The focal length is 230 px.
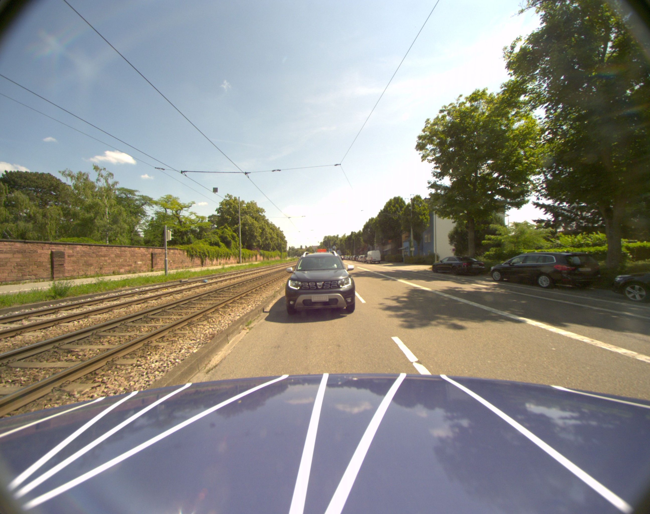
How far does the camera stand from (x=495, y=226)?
73.0 ft

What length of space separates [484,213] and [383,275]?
10.2 meters

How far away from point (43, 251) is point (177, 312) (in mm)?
11171

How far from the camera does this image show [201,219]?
4716 centimetres

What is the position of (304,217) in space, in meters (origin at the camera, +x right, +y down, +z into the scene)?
(-2.30, -4.48, 24.21)

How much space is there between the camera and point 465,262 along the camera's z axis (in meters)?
16.2

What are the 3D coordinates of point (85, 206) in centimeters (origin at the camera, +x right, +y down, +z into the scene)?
(-3097, -686, 2936)

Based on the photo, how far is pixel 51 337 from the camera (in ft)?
16.1

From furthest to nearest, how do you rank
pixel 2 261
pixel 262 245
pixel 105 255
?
pixel 262 245
pixel 105 255
pixel 2 261

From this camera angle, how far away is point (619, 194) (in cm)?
926

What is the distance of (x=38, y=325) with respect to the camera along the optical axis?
583 centimetres

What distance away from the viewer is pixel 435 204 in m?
21.3

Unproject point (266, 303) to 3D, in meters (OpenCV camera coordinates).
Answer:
(-2.01, 1.46, 7.66)

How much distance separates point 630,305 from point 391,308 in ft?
26.0

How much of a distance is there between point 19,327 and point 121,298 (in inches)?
115

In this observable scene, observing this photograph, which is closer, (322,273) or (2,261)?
(322,273)

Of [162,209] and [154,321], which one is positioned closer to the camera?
[154,321]

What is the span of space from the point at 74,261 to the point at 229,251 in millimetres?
21524

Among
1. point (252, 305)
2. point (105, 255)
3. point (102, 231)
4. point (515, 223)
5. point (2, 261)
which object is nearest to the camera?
point (252, 305)

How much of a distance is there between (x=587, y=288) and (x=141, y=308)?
17.8 meters

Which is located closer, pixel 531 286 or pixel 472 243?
pixel 531 286

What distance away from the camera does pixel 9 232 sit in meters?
32.4

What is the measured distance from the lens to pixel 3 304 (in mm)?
6420
